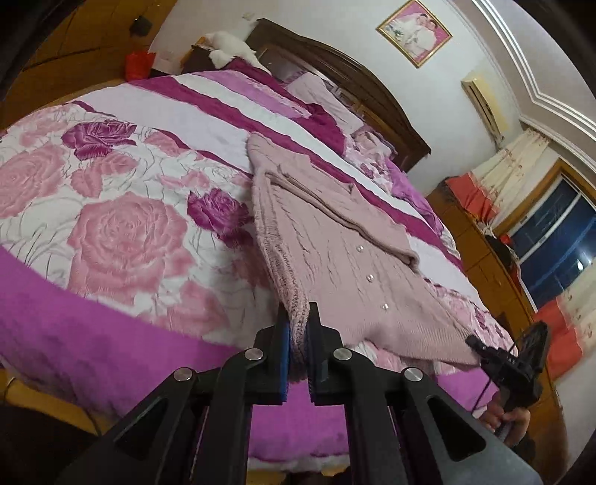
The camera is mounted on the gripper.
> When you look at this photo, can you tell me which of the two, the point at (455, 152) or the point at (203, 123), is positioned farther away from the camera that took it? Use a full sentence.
Between the point at (203, 123) and the point at (455, 152), the one that lies farther from the camera is the point at (455, 152).
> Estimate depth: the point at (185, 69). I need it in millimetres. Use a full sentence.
By my estimate, the point at (185, 69) is 1176 millimetres from the camera.
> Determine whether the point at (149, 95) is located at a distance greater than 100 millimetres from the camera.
yes
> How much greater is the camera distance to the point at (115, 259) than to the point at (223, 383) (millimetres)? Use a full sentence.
The distance from the camera to the point at (115, 259) exceeds that to the point at (223, 383) by 74 millimetres.
